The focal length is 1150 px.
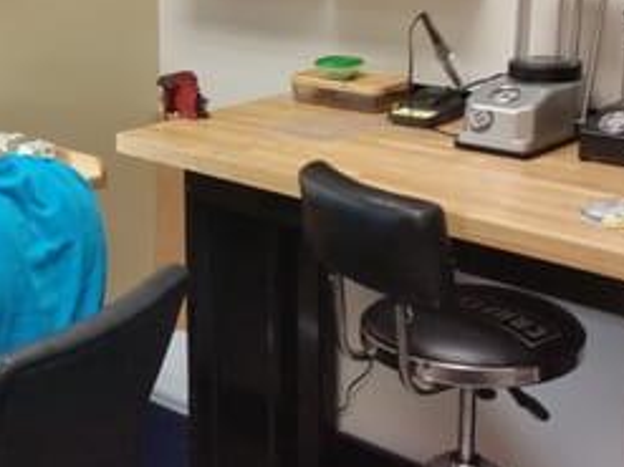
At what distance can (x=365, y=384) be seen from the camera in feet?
9.43

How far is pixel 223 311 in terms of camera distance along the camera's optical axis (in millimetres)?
2362

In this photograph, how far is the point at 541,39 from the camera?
94.7 inches

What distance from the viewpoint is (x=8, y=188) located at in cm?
148

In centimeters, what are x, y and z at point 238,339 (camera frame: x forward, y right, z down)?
(243, -15, 22)

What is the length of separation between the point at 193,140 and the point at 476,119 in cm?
54

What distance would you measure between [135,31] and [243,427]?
1.17 meters

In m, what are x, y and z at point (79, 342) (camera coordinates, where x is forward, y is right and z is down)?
(1.22, -0.25, 0.12)

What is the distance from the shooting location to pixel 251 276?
7.92 feet

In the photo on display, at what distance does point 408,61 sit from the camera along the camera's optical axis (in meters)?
2.62

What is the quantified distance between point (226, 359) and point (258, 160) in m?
0.50

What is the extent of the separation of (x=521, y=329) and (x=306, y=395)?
815 millimetres

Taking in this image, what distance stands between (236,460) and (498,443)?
0.59m

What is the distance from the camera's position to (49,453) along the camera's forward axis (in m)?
1.29

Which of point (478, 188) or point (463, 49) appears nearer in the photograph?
point (478, 188)

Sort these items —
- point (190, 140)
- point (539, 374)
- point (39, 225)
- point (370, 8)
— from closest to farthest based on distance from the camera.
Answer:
point (39, 225)
point (539, 374)
point (190, 140)
point (370, 8)

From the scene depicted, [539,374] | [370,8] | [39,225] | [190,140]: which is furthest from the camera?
[370,8]

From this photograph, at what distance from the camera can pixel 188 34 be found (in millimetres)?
3044

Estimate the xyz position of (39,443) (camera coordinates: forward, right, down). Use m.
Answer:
(1.27, -0.30, 0.23)

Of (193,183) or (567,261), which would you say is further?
(193,183)

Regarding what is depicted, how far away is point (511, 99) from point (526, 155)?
107mm

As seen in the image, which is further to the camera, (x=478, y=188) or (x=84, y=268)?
(x=478, y=188)

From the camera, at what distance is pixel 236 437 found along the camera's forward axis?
2484 mm
